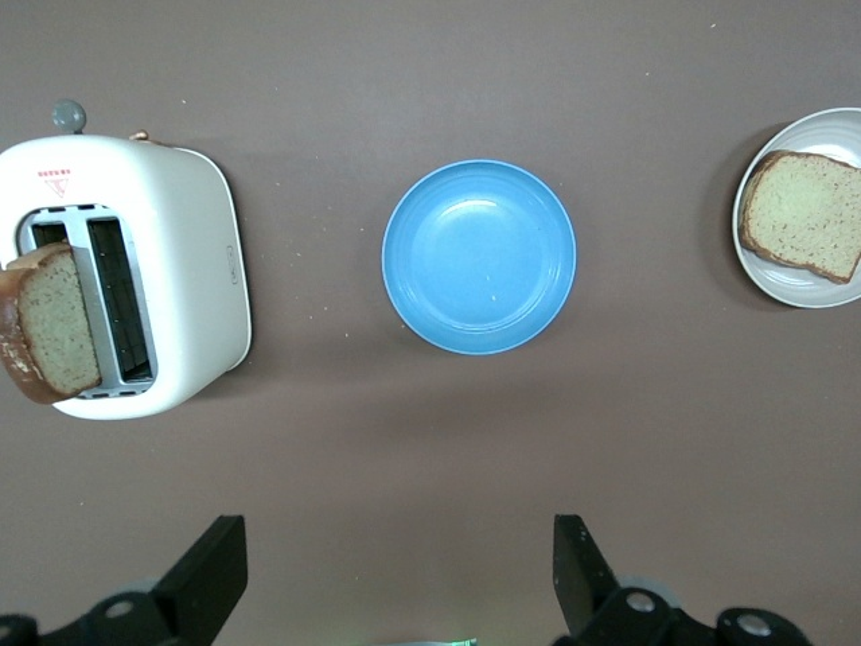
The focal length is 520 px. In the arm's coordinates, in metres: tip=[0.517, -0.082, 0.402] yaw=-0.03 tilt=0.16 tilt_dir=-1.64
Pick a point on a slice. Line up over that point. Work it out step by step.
Slice: pixel (46, 339)
Going straight down, the gripper lands at: (426, 293)
Gap right in the image: about -0.258 m
Gap up in the image: about 0.010 m, ignoring height (the point only appears below the landing spot because of the viewpoint)
Image right, in the arm's axes = (cos(yaw), sin(yaw)) = (cos(-0.03), sin(-0.03)) = (1.000, -0.030)
Image up, in the arm's axes = (-sin(yaw), cos(yaw)) = (0.030, 1.000)
Move = gap right * image right + gap up * image up = -0.258 * (1.000, -0.030) + 0.010 * (0.030, 1.000) = (-0.258, 0.018) m
Target = tip + move = (0.517, -0.082) + (-0.258, 0.018) = (0.259, -0.064) m
Length of the move = sqrt((-0.258)^2 + 0.018^2) = 0.259 m
Already lined up (within 0.02 m)? 0.259 >= 0.02, so no
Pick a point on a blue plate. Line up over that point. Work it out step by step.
Blue plate: pixel (479, 242)
Going straight down, the gripper lands at: (426, 293)
Gap right in the image: about 0.055 m
Gap up in the image: about 0.052 m
Image right, in the arm's axes = (cos(yaw), sin(yaw)) = (cos(-0.03), sin(-0.03)) = (1.000, -0.030)
Image up, in the arm's axes = (-sin(yaw), cos(yaw)) = (0.030, 1.000)
Move = gap right * image right + gap up * image up = 0.055 * (1.000, -0.030) + 0.052 * (0.030, 1.000) = (0.057, 0.050) m
Target = tip + move = (0.517, -0.082) + (0.057, 0.050) = (0.574, -0.032) m
Length of the move = sqrt(0.057^2 + 0.050^2) = 0.076 m
Already lined up (within 0.02 m)? 0.076 >= 0.02, so no
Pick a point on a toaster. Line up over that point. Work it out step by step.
Toaster: pixel (141, 209)
Going straight down, the gripper lands at: (426, 293)
Gap right in the image: about -0.207 m
Gap up in the image: about 0.096 m
Image right, in the arm's axes = (cos(yaw), sin(yaw)) = (cos(-0.03), sin(-0.03)) = (1.000, -0.030)
Image up, in the arm's axes = (-sin(yaw), cos(yaw)) = (0.030, 1.000)
Move = gap right * image right + gap up * image up = -0.207 * (1.000, -0.030) + 0.096 * (0.030, 1.000) = (-0.204, 0.102) m
Target = tip + move = (0.517, -0.082) + (-0.204, 0.102) = (0.313, 0.020) m
Length of the move = sqrt((-0.204)^2 + 0.102^2) = 0.228 m
Already lined up (within 0.02 m)? 0.228 >= 0.02, so no
